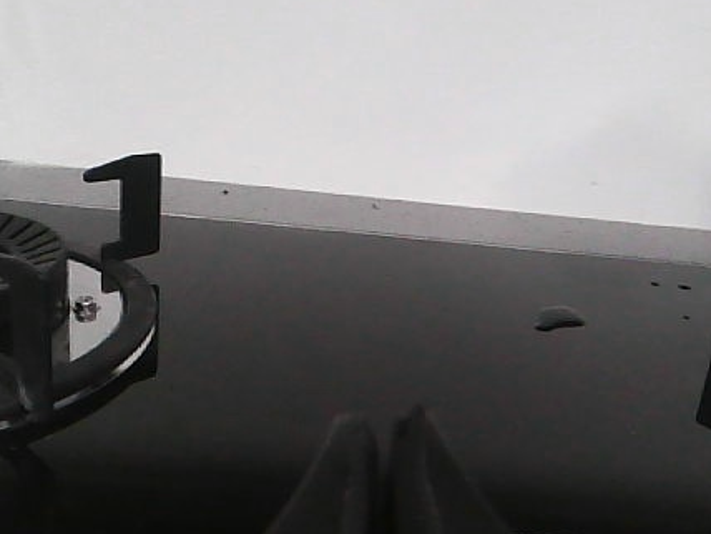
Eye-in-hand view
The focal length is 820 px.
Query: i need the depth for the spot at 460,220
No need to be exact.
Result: I'd say 55 centimetres.
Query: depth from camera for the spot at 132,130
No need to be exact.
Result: I'd say 56 centimetres.
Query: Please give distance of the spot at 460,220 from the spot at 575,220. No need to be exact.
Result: Approximately 9 centimetres.
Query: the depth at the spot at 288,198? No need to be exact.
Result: Roughly 55 centimetres from the viewpoint.
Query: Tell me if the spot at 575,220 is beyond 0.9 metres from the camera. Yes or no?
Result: no
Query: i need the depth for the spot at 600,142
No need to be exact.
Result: It's about 56 centimetres away.
